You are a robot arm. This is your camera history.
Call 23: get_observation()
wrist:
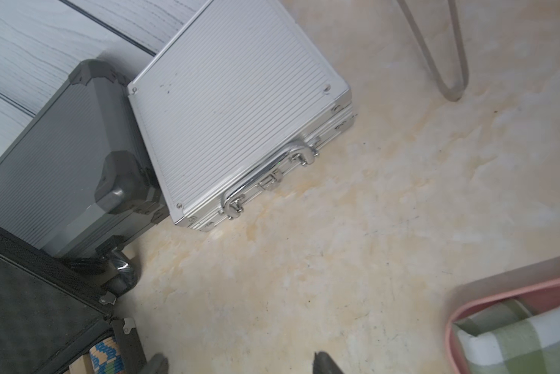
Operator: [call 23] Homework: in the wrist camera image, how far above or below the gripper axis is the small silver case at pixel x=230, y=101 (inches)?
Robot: 2.4 in up
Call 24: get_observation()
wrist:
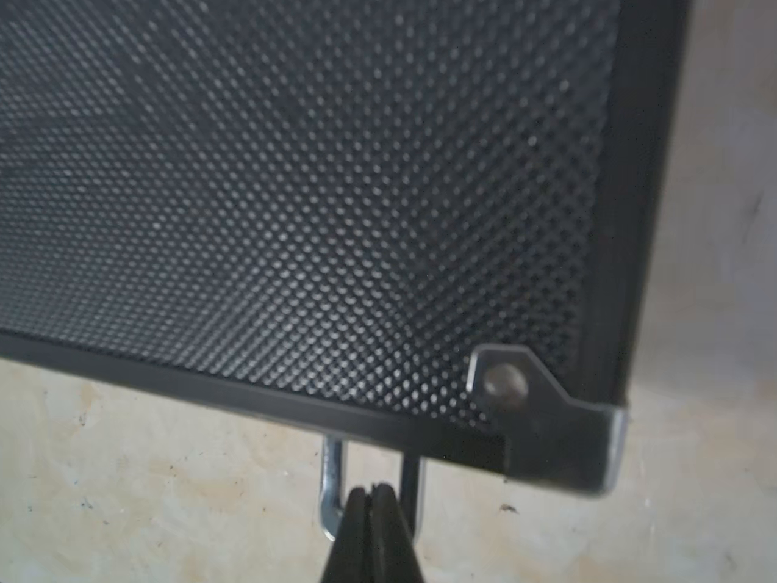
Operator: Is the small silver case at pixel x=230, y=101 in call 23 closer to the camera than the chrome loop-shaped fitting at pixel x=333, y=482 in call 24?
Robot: No
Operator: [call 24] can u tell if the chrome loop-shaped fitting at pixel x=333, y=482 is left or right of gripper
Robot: Left
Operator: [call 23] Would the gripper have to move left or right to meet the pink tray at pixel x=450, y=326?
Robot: Right
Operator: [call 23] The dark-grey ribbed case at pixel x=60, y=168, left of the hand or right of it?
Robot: Left
